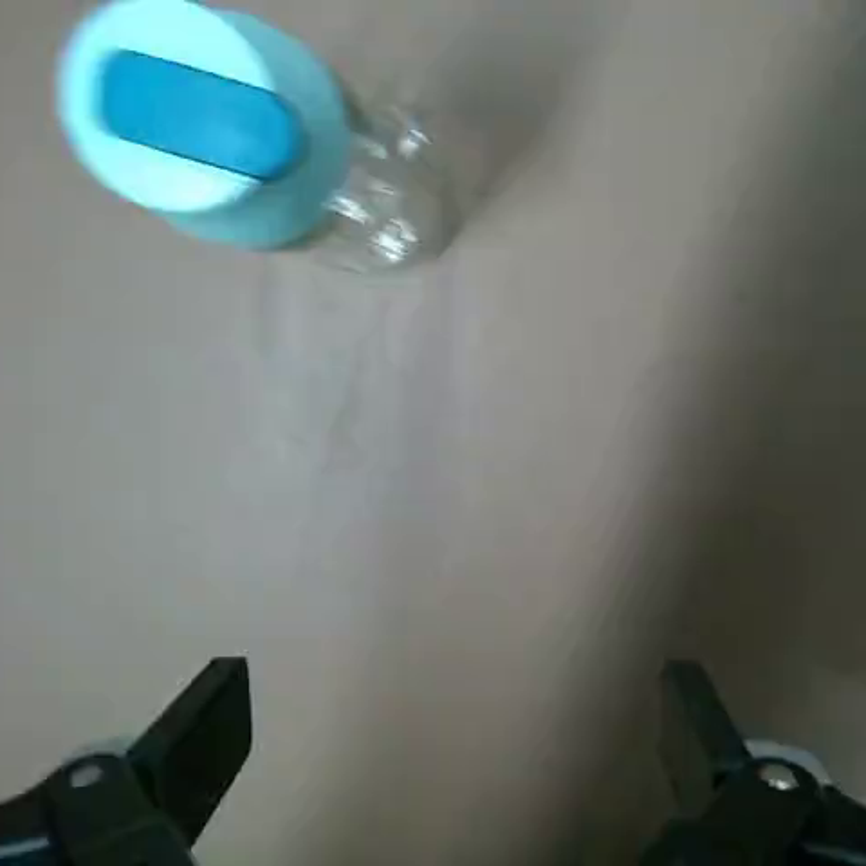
Operator: Am I, at my fingertips, closer than 3 inches to the light-blue cap at pixel <188, 116>?
Robot: nope
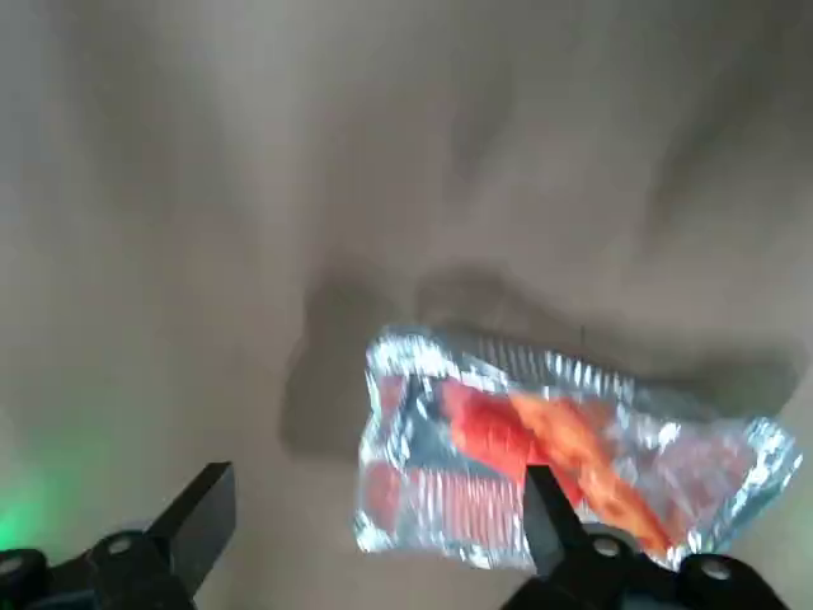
Operator: Am I, at my fingertips, closer than 4 inches to the pan at pixel <477, 505>?
Robot: nope
